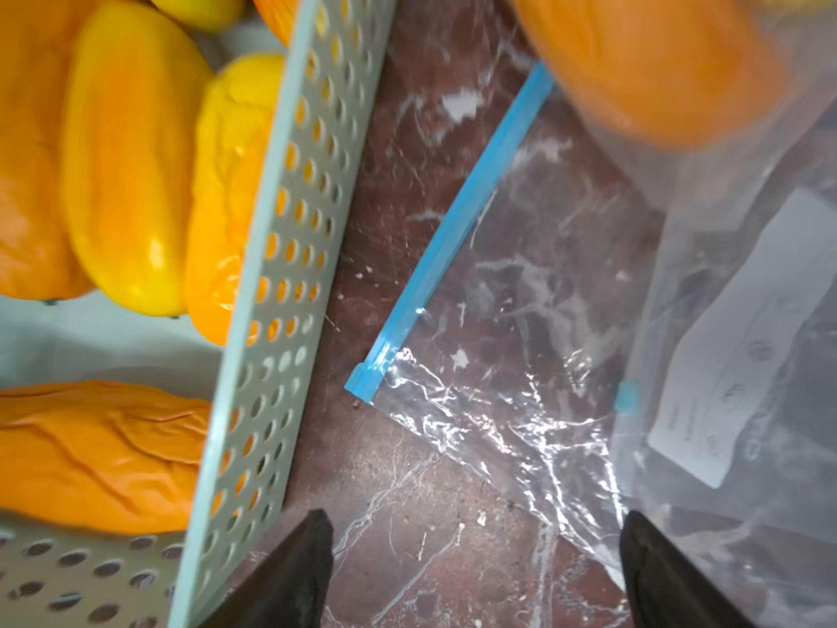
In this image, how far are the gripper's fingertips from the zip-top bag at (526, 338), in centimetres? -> About 11.2 centimetres.
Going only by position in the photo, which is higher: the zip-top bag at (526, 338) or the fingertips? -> The zip-top bag at (526, 338).
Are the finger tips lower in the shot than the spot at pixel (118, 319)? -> Yes.
